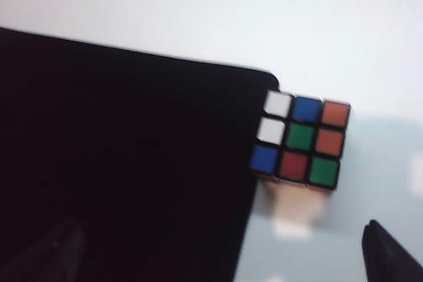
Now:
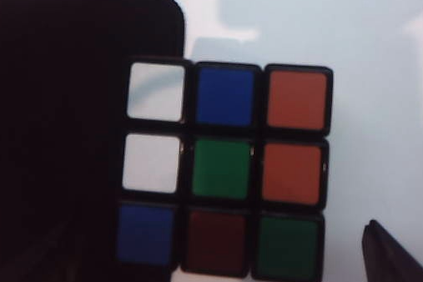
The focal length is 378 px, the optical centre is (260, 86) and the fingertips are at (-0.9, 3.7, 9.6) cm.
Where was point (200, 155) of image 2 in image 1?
[291, 130]
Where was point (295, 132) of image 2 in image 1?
[332, 126]
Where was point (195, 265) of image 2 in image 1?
[283, 174]
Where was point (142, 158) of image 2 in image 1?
[267, 128]
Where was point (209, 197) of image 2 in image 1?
[293, 147]
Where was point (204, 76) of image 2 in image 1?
[298, 101]
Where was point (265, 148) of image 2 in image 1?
[319, 131]
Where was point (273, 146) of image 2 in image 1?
[322, 130]
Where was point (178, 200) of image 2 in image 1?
[280, 147]
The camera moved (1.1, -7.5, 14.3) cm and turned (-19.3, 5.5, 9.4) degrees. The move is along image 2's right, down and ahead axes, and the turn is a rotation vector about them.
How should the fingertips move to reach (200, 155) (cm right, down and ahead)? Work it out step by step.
Match in image 1: (291, 130)
Lens distortion: small
With the camera's turn undone = (291, 130) rotated by (19.3, -5.5, -9.4) degrees = (251, -1)
Parallax in y = -1 - 155 = -156 px
Pixels from centre = -1 - 86 = -87 px
Depth = (focal length * move down - pixels from centre * move ahead) / parallax = (378 * (-7.5) - (-87) * 14.3) / (-156) = (-2835 - (-1244.1)) / (-156) = -1590.9 / (-156) = 10.2 cm
Right of the camera = (x - centre x) * depth / focal length = (200 - 260) * 10.2 / 378 = -1.6 cm
Down from the camera = (y - centre y) * depth / focal length = (155 - 86) * 10.2 / 378 = 1.9 cm
From the fingertips = (right, down, depth) - fingertips = (-1.6, 1.9, 10.2) - (-0.9, 3.7, 9.6) = (-0.7, -1.8, 0.6) cm
Between the fingers? no
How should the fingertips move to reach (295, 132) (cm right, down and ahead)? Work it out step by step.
Match in image 1: (332, 126)
Lens distortion: small
With the camera's turn undone = (332, 126) rotated by (19.3, -5.5, -9.4) degrees = (291, -12)
Parallax in y = -12 - 132 = -144 px
Pixels from centre = -12 - 86 = -98 px
Depth = (focal length * move down - pixels from centre * move ahead) / parallax = (378 * (-7.5) - (-98) * 14.3) / (-144) = (-2835 - (-1401.4)) / (-144) = -1433.6 / (-144) = 10.0 cm
Right of the camera = (x - centre x) * depth / focal length = (295 - 260) * 10.0 / 378 = 0.9 cm
Down from the camera = (y - centre y) * depth / focal length = (132 - 86) * 10.0 / 378 = 1.2 cm
From the fingertips = (right, down, depth) - fingertips = (0.9, 1.2, 10.0) - (-0.9, 3.7, 9.6) = (1.8, -2.5, 0.4) cm
Between the fingers? no
